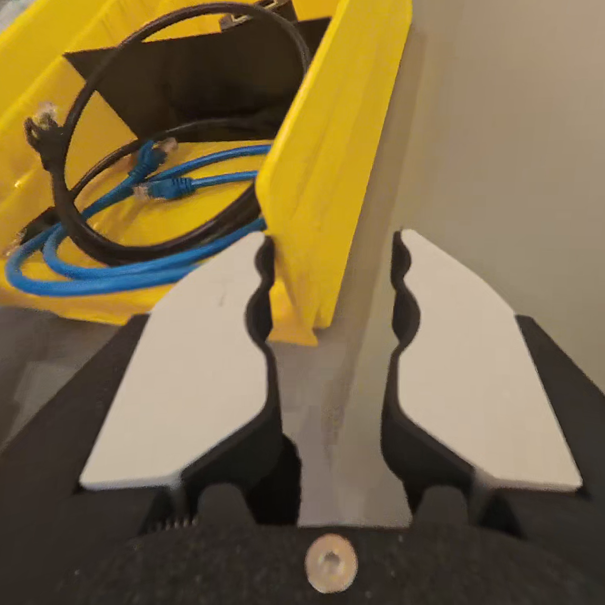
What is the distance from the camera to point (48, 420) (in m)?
0.075

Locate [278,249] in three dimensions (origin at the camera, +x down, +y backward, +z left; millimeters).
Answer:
(-18, -137, 7)

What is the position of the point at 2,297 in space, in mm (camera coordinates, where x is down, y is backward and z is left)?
(-5, -229, 149)

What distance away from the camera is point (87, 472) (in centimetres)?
6.7

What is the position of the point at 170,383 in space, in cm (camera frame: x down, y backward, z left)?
(1.4, -8.0, 2.3)

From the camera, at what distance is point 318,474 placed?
176mm

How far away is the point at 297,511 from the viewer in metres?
0.172

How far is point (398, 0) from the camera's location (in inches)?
9.37

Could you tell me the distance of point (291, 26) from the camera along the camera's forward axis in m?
0.198

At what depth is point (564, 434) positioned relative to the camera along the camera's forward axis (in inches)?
2.63

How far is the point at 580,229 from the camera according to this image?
0.612 ft

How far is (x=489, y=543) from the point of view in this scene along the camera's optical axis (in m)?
0.052
